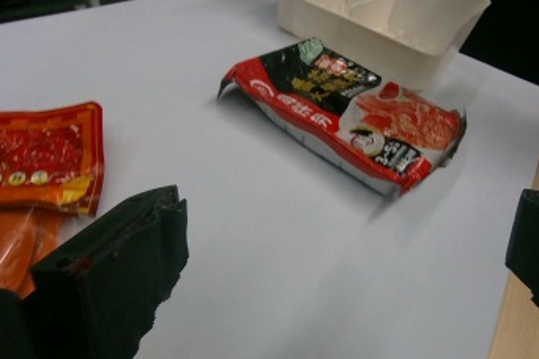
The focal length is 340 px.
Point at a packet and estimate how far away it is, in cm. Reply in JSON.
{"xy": [382, 133], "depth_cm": 27.1}
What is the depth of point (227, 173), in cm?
25.3
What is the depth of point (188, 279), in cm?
19.2
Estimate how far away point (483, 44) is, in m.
0.550
